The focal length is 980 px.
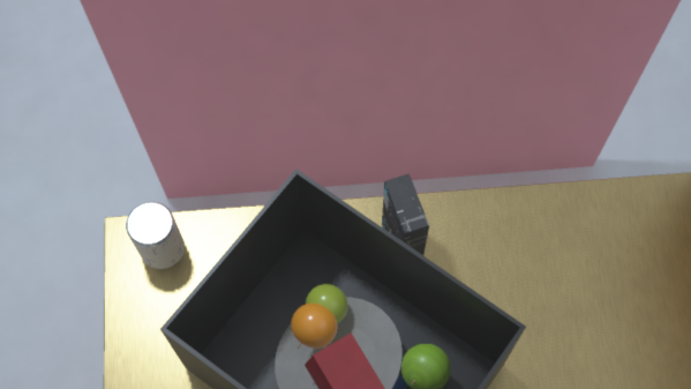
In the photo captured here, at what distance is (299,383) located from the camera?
4.907 feet

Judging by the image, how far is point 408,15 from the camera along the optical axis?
1.75 m

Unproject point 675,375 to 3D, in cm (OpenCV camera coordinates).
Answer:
(52.3, 28.7, 152.1)

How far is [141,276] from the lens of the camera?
5.236ft

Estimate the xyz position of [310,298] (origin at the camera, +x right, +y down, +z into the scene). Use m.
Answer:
(-0.053, 0.158, 1.491)

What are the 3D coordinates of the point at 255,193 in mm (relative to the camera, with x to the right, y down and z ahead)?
(-218, -3, 2394)

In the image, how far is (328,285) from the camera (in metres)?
1.50

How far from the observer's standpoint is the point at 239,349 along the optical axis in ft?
5.06

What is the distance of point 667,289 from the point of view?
1579 millimetres

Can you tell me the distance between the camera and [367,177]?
2.37 metres

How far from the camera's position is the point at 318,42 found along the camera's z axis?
5.942 ft

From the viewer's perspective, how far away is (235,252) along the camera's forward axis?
1398 millimetres

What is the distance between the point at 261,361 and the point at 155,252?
23.7 centimetres

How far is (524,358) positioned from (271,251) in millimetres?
435

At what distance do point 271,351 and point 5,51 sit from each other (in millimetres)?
1404
